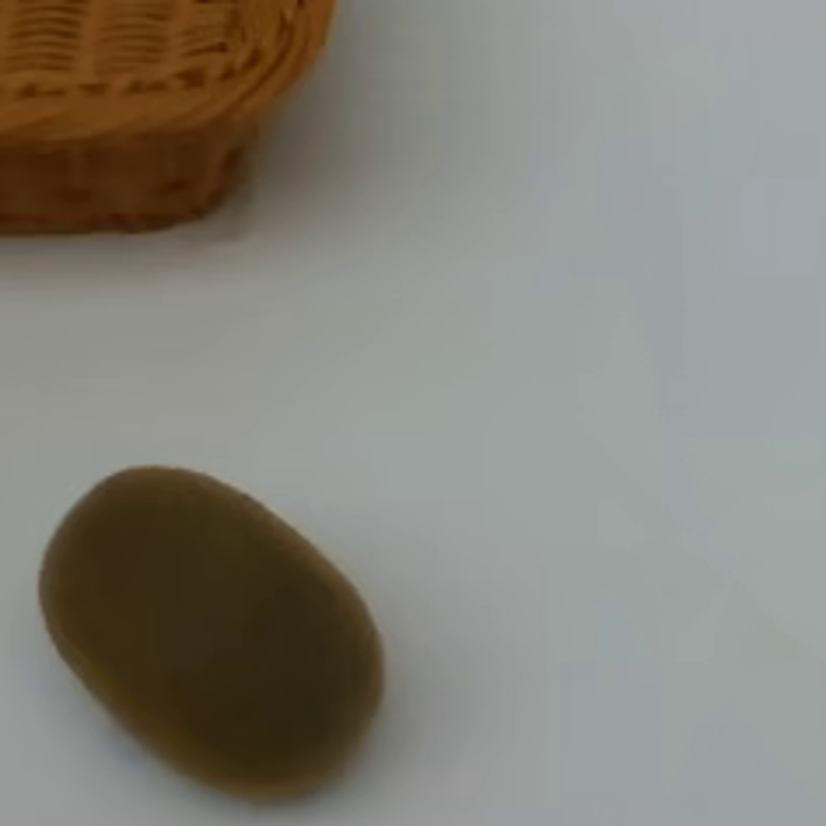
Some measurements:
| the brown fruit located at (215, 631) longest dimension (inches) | 3 |
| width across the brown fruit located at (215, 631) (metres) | 0.05 |
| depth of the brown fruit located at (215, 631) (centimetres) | 42 |
